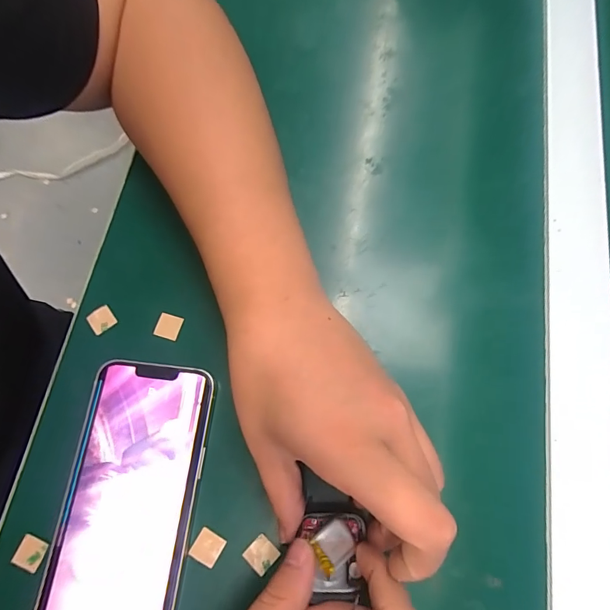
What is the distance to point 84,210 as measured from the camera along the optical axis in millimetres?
1187

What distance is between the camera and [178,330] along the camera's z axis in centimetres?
25.6

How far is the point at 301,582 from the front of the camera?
171 mm

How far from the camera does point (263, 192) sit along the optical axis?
22.1 cm

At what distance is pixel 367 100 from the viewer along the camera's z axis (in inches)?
12.36

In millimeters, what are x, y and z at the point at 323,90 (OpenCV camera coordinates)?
(15, -167, 322)

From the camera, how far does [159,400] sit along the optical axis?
0.759 feet

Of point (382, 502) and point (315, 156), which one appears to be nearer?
point (382, 502)

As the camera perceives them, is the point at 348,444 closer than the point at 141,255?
Yes

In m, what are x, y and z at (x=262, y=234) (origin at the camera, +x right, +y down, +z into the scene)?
(-0.022, -0.036, 0.211)

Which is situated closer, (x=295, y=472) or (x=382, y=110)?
(x=295, y=472)

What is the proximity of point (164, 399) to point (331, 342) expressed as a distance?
0.110 meters

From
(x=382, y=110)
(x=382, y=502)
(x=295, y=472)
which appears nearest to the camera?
(x=382, y=502)

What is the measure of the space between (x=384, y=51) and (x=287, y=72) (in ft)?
0.258

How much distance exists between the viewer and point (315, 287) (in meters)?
0.213

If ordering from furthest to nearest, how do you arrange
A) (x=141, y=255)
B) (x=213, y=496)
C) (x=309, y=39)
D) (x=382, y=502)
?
1. (x=309, y=39)
2. (x=141, y=255)
3. (x=213, y=496)
4. (x=382, y=502)

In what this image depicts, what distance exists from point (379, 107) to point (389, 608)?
312 millimetres

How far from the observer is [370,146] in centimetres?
29.7

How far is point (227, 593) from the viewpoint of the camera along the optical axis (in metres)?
0.205

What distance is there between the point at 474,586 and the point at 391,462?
111 mm

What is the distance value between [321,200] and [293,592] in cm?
22.9

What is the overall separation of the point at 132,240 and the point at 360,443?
209 mm

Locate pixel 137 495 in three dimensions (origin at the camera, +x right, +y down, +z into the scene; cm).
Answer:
(-9.2, 10.5, 21.6)
